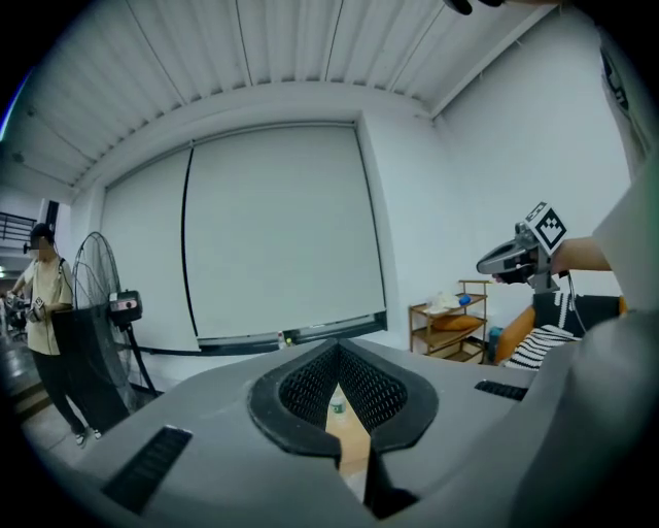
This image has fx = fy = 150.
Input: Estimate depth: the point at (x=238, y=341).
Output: around 50.4 inches
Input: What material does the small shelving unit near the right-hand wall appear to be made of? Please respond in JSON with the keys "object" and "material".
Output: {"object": "shelving unit", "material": "wood"}
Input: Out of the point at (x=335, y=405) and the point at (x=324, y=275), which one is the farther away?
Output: the point at (x=324, y=275)
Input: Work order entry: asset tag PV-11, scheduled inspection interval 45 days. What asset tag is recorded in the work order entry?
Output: The asset tag recorded in the work order entry is PV-11.
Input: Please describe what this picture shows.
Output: The picture shows a wide-angle view past a grey gripper with black, perforated fingers into a white-walled room with large window blinds, a standing fan, a small shelf, and a person standing on the left.
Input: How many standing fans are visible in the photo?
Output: One standing fan
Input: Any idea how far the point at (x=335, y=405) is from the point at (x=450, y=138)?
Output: around 99.6 inches
